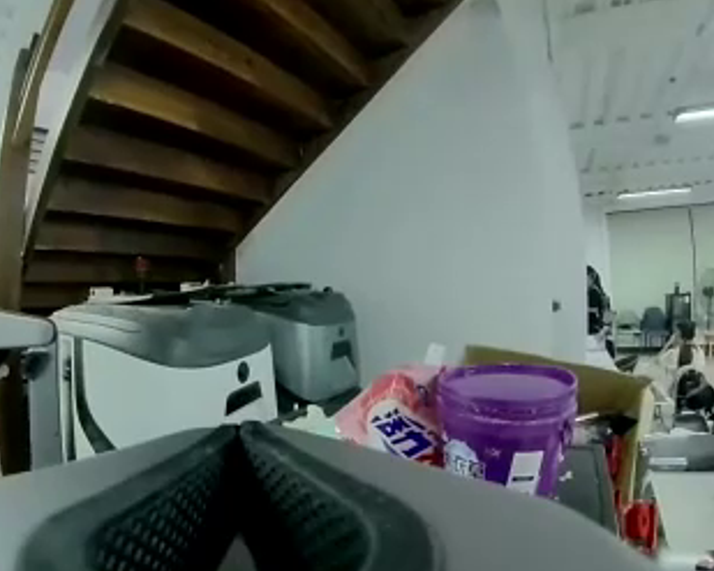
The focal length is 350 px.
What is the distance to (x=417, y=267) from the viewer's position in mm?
1626

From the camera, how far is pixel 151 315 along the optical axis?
69.3 centimetres

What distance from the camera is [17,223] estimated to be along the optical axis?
3.425ft

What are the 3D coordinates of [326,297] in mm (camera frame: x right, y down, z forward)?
(-119, 47, 1430)

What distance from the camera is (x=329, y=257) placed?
179.5 centimetres

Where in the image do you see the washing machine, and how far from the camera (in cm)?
(172,366), 63.2 cm

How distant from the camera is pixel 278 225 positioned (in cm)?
191.6

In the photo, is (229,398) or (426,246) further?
(426,246)

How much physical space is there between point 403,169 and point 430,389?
133.1cm

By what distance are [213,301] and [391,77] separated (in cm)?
140.3

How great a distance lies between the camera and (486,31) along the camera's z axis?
1.408 metres

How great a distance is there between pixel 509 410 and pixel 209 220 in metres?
1.775

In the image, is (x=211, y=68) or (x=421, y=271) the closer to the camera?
(x=211, y=68)

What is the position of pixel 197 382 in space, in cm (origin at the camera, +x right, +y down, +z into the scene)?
(-32.3, 21.2, 66.8)

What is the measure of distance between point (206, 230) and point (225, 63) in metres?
1.011

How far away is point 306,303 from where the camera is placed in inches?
53.13

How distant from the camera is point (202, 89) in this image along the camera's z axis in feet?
3.802

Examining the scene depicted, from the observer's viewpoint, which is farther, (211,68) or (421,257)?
(421,257)
